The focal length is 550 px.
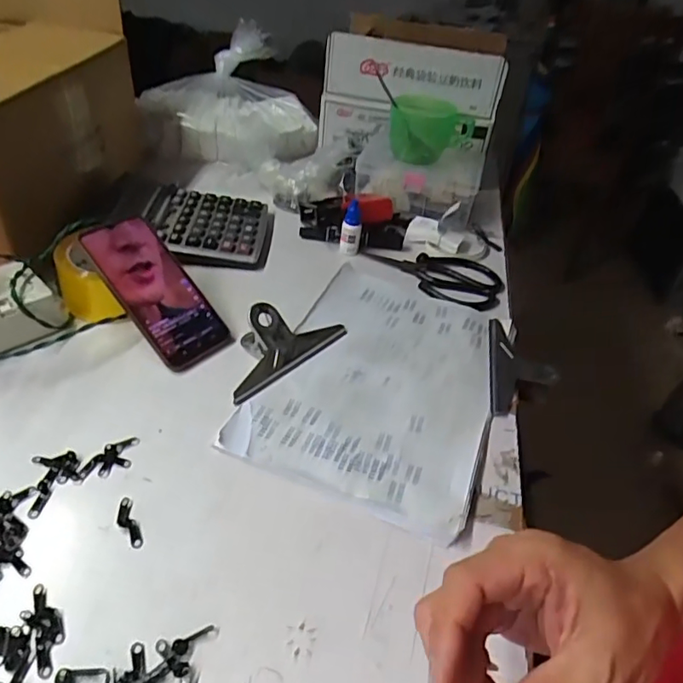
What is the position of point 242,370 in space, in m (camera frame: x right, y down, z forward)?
(-0.099, 0.029, 0.548)

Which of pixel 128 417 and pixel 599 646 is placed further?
pixel 128 417

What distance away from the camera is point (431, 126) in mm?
831

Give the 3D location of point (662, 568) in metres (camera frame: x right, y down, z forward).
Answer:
(0.166, 0.117, 0.283)

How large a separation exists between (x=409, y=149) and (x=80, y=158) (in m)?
0.47

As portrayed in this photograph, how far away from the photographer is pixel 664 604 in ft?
0.85

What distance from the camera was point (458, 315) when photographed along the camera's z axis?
2.045 ft

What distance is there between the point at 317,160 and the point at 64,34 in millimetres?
365

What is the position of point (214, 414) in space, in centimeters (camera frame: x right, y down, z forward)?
(-11.6, 6.6, 49.9)

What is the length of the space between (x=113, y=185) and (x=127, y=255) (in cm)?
24.7

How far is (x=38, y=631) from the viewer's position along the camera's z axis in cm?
34.1

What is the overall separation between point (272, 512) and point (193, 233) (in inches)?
15.47

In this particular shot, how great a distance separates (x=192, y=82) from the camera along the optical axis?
3.067ft

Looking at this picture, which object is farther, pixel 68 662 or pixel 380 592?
pixel 380 592

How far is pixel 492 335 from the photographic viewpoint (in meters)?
0.63

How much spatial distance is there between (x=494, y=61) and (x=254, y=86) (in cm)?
38.7

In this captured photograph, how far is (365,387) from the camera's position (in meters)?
0.53

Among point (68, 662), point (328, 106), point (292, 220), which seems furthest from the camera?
point (328, 106)

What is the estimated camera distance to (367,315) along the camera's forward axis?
614 mm

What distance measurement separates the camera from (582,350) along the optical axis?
6.569ft

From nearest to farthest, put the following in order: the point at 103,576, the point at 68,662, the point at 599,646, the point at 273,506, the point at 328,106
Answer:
the point at 599,646 → the point at 68,662 → the point at 103,576 → the point at 273,506 → the point at 328,106

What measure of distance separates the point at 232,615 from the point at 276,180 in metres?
0.61

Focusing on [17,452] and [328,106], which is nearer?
[17,452]
